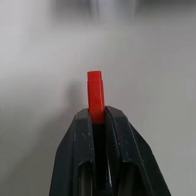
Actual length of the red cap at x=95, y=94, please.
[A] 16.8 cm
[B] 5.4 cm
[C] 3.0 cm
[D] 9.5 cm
C
